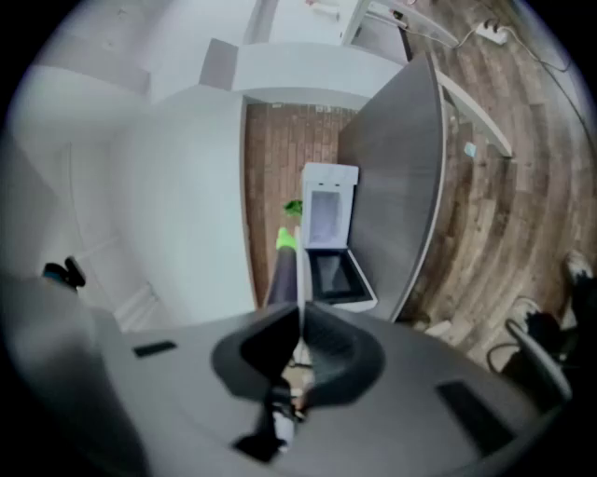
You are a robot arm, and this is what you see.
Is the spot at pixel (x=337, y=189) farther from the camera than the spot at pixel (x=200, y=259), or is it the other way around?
The spot at pixel (x=200, y=259)

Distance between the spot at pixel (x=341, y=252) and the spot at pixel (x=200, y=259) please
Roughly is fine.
~43 inches

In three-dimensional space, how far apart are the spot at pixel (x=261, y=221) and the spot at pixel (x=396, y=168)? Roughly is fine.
~36 inches

